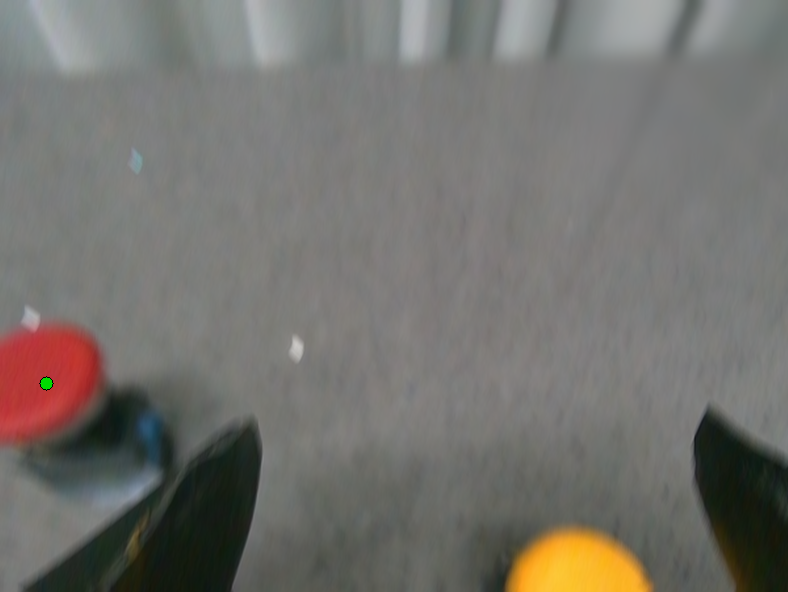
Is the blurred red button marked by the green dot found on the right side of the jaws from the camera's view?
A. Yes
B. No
B.
